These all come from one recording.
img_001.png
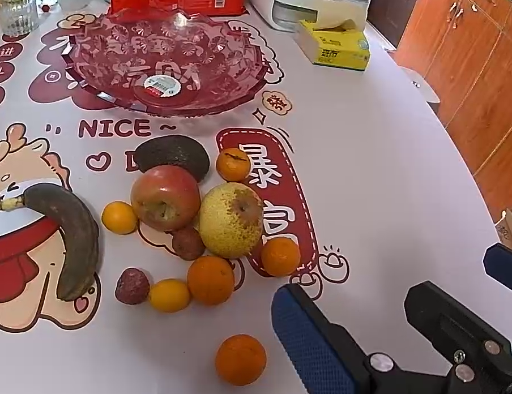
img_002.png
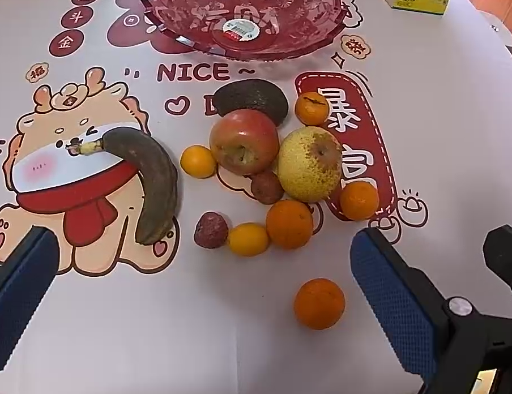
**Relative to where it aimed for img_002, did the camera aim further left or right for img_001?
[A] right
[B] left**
[A] right

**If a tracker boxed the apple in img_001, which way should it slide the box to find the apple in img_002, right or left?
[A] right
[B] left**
[A] right

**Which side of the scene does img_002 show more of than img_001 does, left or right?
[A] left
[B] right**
[A] left

